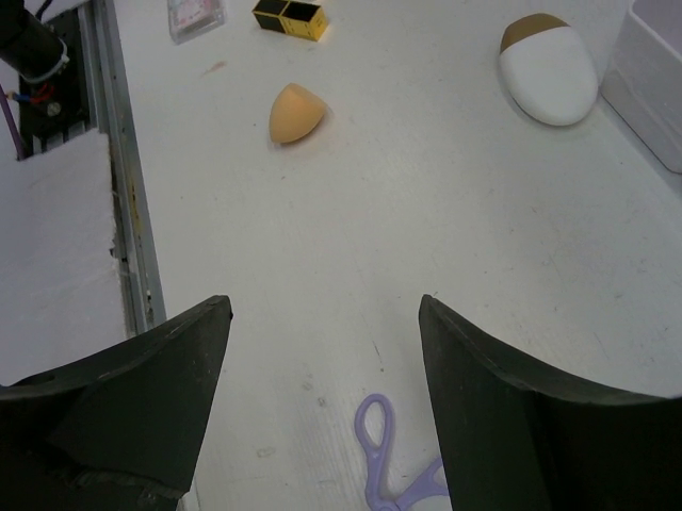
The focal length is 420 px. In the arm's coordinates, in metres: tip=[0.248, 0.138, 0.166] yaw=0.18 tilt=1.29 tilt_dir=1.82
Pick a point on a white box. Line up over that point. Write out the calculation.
White box: pixel (643, 80)
Spot straight below the gripper: (387, 368)
Error right in the image ≈ 0.179 m
Error up in the image ≈ 0.168 m
Image right, in the arm's axes = (cos(yaw), sin(yaw)) = (cos(0.18), sin(0.18)) = (0.984, 0.179)
Image up, in the arm's axes = (-sin(yaw), cos(yaw)) = (-0.179, 0.984)
Move = error right · image right + error up · image up = 0.179 · (0.984, 0.179) + 0.168 · (-0.179, 0.984) = (0.146, 0.197) m
Target = tip + move = (0.248, 0.138) + (0.146, 0.197) = (0.394, 0.335) m
Distance to move = √(0.146² + 0.197²) = 0.245 m
Already lined up (within 0.02 m)? 0.245 ≥ 0.02, so no
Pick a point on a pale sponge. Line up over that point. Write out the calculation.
Pale sponge: pixel (296, 112)
Spot straight below the gripper: (387, 368)
Error right in the image ≈ -0.062 m
Error up in the image ≈ 0.204 m
Image right, in the arm's axes = (cos(yaw), sin(yaw)) = (cos(0.18), sin(0.18)) = (0.984, 0.179)
Image up, in the arm's axes = (-sin(yaw), cos(yaw)) = (-0.179, 0.984)
Move = error right · image right + error up · image up = -0.062 · (0.984, 0.179) + 0.204 · (-0.179, 0.984) = (-0.098, 0.190) m
Target = tip + move = (0.248, 0.138) + (-0.098, 0.190) = (0.150, 0.328) m
Distance to move = √((-0.098)² + 0.190²) = 0.214 m
Already lined up (within 0.02 m)? 0.214 ≥ 0.02, so no
